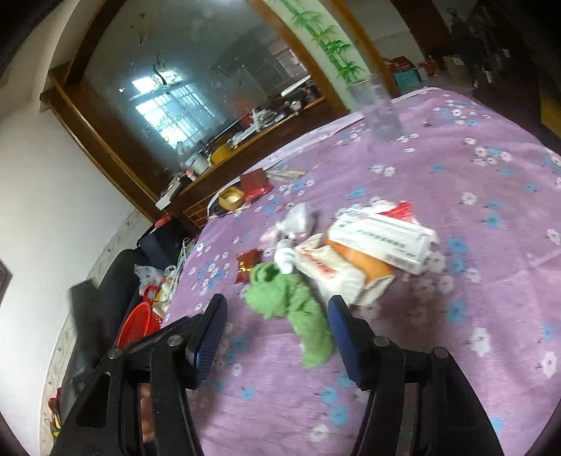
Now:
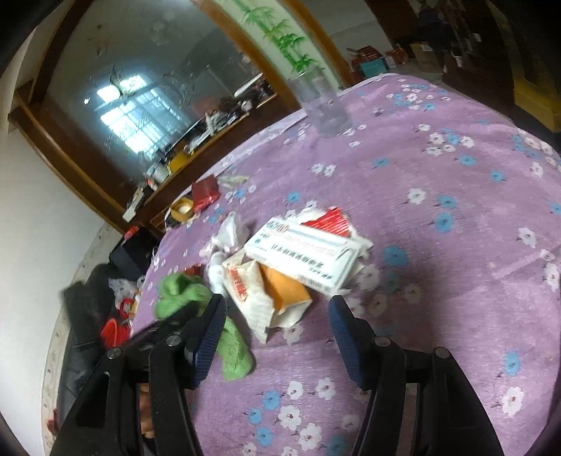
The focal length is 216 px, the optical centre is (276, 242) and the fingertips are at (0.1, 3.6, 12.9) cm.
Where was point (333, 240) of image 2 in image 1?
[410, 226]
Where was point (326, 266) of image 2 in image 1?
[408, 247]
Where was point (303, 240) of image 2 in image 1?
[383, 226]
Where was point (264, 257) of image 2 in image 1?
[350, 239]
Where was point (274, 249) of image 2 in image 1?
[360, 232]
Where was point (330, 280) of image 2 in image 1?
[413, 257]
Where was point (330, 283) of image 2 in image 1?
[414, 260]
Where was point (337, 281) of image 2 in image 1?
[418, 259]
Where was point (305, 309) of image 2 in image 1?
[387, 286]
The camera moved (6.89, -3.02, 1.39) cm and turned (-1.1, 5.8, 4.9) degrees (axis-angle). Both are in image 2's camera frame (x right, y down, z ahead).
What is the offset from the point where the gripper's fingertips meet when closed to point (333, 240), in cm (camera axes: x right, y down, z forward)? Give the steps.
Same point in image 1: (410, 226)
Lens distortion: too large to triangulate
Depth by eye ≈ 19.9 cm
Right of the camera = (x − centre x) × depth ÷ focal length = (333 − 276) × 19.9 ÷ 216 = 5.3 cm
Down from the camera = (y − centre y) × depth ÷ focal length = (240 − 242) × 19.9 ÷ 216 = -0.2 cm
From the fingertips = (right, down, depth) − fingertips = (5.3, -0.2, 19.9) − (0.1, 3.6, 12.9) = (5.2, -3.8, 7.0) cm
If I closed now, would that point be between the fingertips? no
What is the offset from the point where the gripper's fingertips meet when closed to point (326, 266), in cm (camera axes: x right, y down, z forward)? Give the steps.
Same point in image 1: (408, 247)
Lens distortion: too large to triangulate
Depth by eye ≈ 18.3 cm
Right of the camera = (x − centre x) × depth ÷ focal length = (326 − 276) × 18.3 ÷ 216 = 4.2 cm
Down from the camera = (y − centre y) × depth ÷ focal length = (266 − 242) × 18.3 ÷ 216 = 2.0 cm
From the fingertips = (right, down, depth) − fingertips = (4.2, 2.0, 18.3) − (0.1, 3.6, 12.9) = (4.1, -1.6, 5.4) cm
If I closed now, would that point be between the fingertips? no
